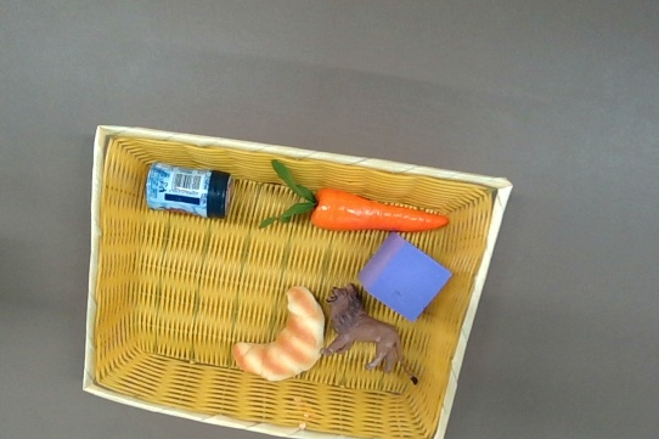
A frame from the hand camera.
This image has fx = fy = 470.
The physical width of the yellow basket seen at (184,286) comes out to 38.1 centimetres.
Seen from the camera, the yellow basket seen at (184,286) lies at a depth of 53.3 centimetres.
